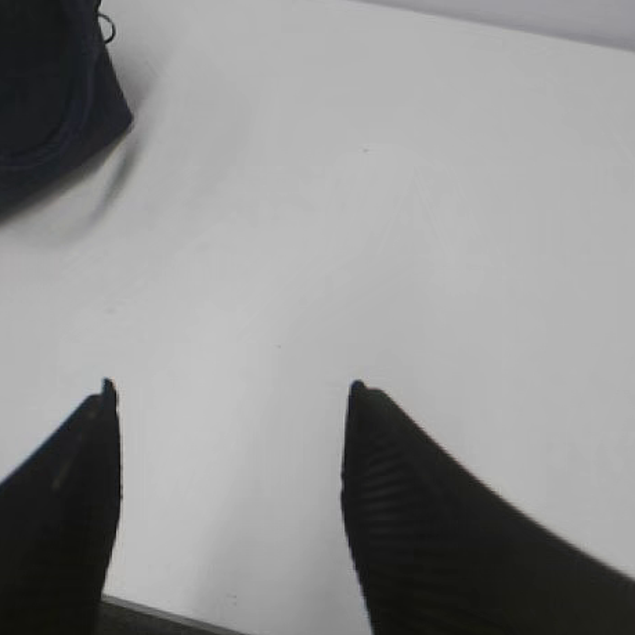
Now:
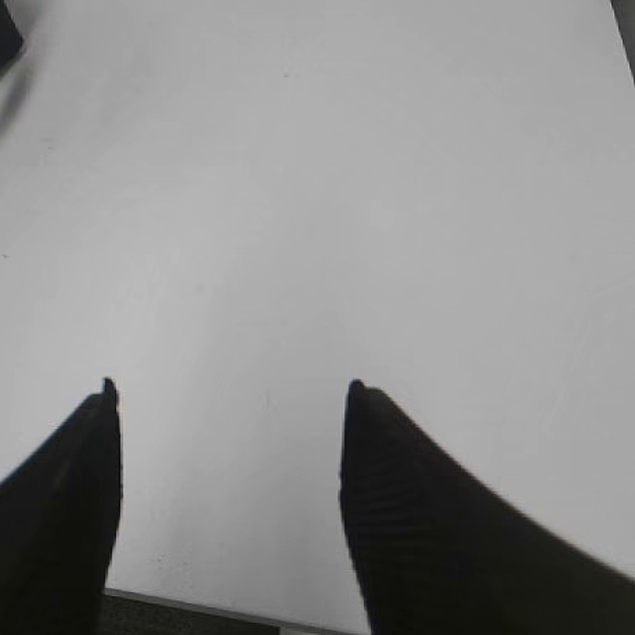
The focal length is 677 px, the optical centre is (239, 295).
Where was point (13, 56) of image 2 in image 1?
[123, 130]
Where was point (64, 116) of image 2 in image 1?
[166, 186]
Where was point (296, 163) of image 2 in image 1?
[375, 234]
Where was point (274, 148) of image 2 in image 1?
[355, 219]
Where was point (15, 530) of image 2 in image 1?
on the gripper
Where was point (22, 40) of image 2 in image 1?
[132, 117]
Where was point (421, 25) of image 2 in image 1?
[499, 104]
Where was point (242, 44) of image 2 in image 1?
[328, 121]
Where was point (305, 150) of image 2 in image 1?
[383, 221]
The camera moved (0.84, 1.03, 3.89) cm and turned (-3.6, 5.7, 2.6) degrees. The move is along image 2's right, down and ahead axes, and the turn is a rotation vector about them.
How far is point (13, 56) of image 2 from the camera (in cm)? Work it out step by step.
Same point in image 1: (123, 130)
Lens distortion: small
Corrected for the turn = (123, 130) rotated by (3.6, -5.7, -2.6) degrees = (41, 87)
Shift in y = 87 - 56 = 31 px
Pixels from centre = 87 - 295 = -208 px
Depth = (focal length * move down - pixels from centre * move ahead) / shift = (677 * 1.03 - (-208) * 3.89) / 31 = (697.31 - (-809.12)) / 31 = 1506.43 / 31 = 48.6 cm
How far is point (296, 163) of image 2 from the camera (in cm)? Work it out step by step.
Same point in image 1: (375, 234)
Lens distortion: small
Corrected for the turn = (375, 234) rotated by (3.6, -5.7, -2.6) degrees = (303, 187)
Shift in y = 187 - 163 = 24 px
Pixels from centre = 187 - 295 = -108 px
Depth = (focal length * move down - pixels from centre * move ahead) / shift = (677 * 1.03 - (-108) * 3.89) / 24 = (697.31 - (-420.12)) / 24 = 1117.43 / 24 = 46.6 cm
